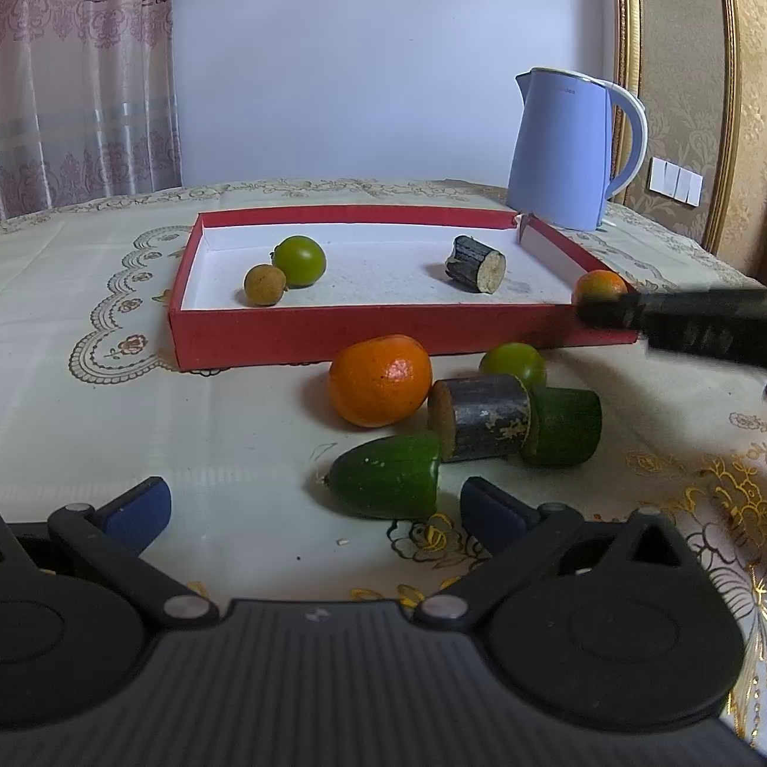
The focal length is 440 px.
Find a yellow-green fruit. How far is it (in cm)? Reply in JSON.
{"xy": [264, 283], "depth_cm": 26.5}
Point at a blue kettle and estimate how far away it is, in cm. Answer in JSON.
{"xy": [559, 179], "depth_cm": 50.0}
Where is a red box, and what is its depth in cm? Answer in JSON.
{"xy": [379, 243], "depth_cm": 38.0}
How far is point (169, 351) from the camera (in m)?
0.24
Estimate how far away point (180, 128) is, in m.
1.16
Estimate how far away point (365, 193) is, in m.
0.57
